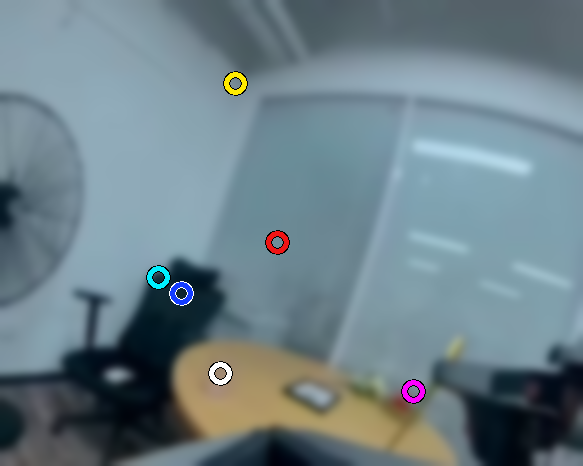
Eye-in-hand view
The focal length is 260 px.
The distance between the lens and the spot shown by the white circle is 0.6 metres.
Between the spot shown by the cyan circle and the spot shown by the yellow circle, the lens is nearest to the spot shown by the cyan circle.
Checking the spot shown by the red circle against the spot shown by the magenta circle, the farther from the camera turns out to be the spot shown by the red circle.
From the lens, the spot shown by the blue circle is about 1.5 metres away.
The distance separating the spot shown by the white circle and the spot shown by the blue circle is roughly 1.0 metres.
